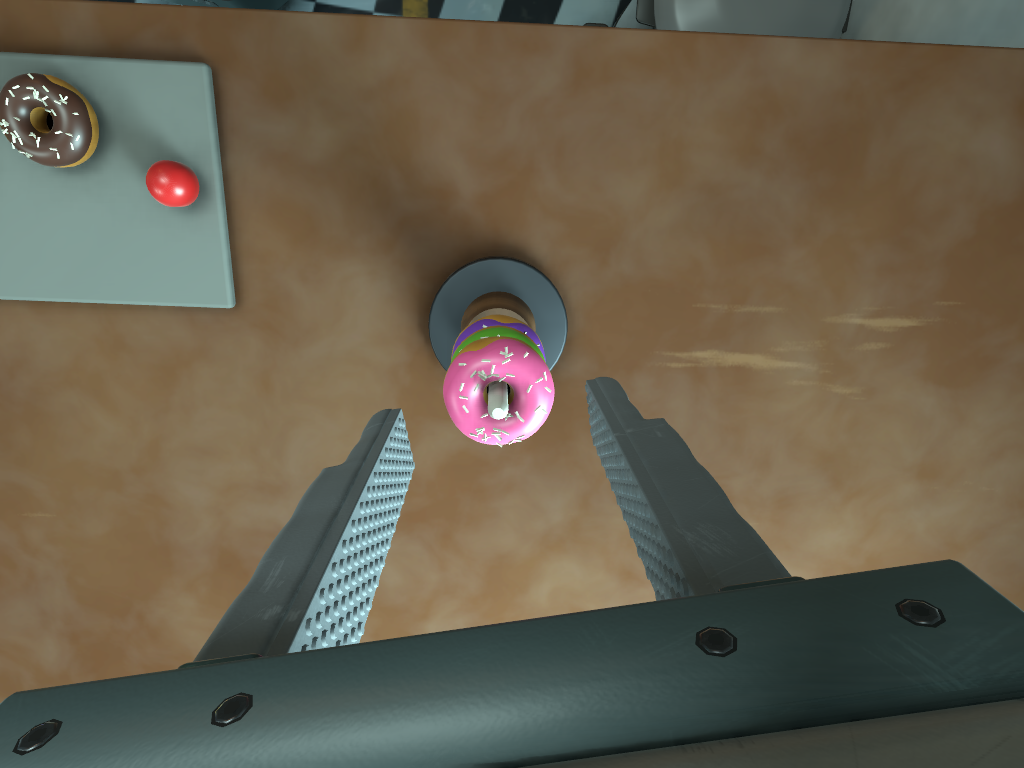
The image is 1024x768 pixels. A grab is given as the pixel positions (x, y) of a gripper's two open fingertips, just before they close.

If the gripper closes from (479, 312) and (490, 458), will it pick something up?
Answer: Yes

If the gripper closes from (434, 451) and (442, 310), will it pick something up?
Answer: No

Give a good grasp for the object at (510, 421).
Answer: [[419, 387], [577, 387]]

